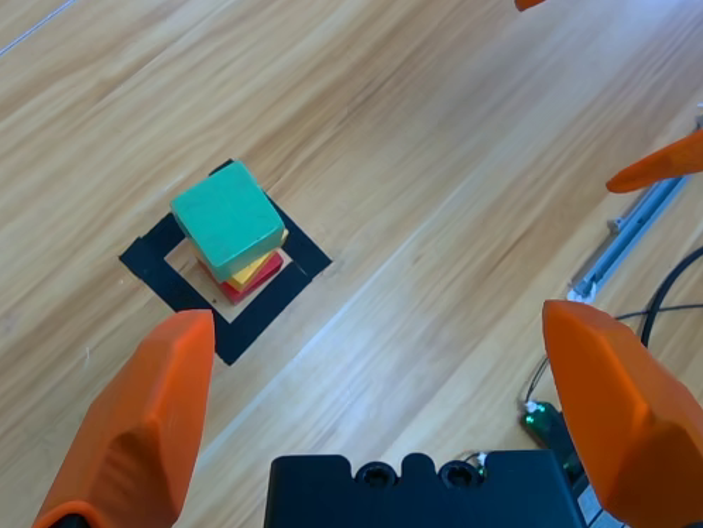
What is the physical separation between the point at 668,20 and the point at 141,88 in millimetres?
448

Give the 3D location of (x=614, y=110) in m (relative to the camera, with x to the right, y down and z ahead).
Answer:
(0.220, -0.128, 0.470)

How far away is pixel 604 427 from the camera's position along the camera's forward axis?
10.5 centimetres

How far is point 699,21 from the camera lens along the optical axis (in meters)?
0.507

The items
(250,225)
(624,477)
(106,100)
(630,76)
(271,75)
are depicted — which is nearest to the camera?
(624,477)

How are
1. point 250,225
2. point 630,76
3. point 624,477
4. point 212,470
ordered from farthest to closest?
point 630,76, point 212,470, point 250,225, point 624,477

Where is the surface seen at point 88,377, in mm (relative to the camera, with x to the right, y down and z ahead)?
(-169, 73, 349)

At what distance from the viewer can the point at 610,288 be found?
0.439 m

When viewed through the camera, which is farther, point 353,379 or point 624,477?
point 353,379

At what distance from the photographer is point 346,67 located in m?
0.426

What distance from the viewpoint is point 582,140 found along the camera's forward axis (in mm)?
458

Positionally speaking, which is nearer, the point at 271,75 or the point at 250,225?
the point at 250,225

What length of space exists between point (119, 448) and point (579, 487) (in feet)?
1.221

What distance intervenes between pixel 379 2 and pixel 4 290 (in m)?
0.340

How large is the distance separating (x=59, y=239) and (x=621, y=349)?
354mm

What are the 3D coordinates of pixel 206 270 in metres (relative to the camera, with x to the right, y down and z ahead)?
(-0.098, 0.005, 0.377)

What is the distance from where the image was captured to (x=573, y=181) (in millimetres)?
449

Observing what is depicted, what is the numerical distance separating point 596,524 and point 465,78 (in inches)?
13.51

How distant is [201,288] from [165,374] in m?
0.279

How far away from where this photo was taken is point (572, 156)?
0.454 metres

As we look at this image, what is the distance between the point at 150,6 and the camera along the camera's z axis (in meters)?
0.402

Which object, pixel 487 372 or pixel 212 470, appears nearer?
pixel 212 470

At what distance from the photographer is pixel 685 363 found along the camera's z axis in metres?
0.441
